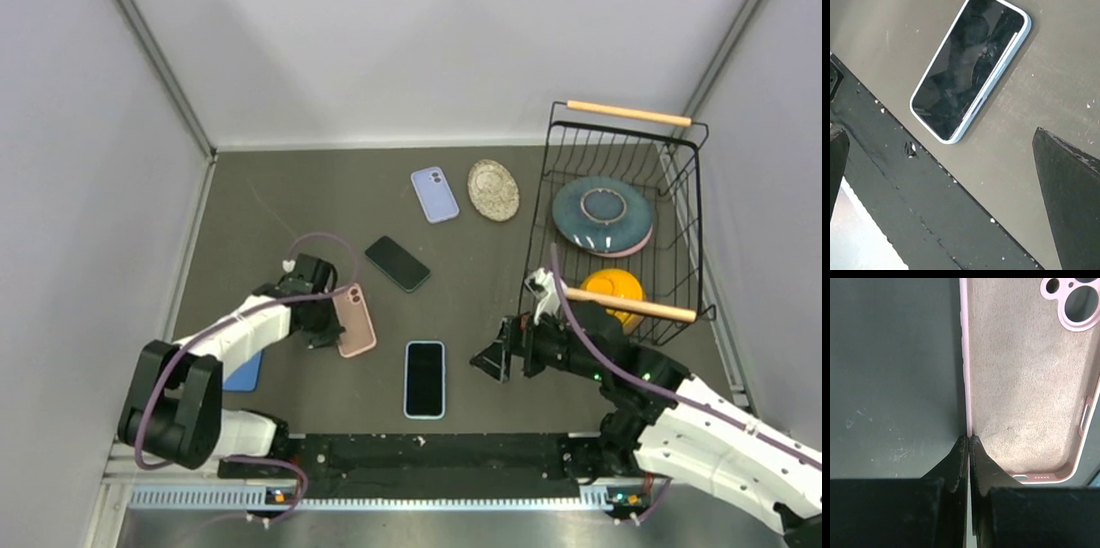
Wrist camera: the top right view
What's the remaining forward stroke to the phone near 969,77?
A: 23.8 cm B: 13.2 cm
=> B
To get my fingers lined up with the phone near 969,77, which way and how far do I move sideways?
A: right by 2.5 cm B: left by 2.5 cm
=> A
